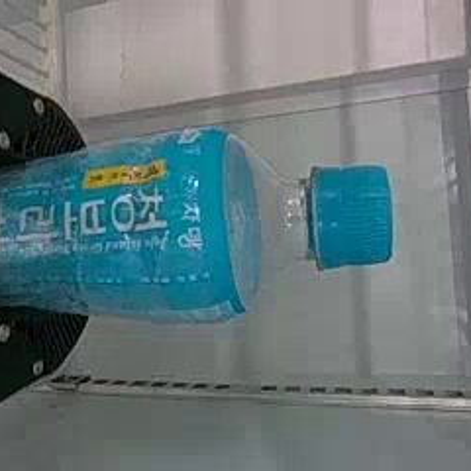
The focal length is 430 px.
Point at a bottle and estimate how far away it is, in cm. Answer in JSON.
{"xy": [144, 228], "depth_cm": 11.9}
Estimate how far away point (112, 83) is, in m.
0.30
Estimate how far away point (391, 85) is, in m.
0.26
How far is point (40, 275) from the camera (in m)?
0.14
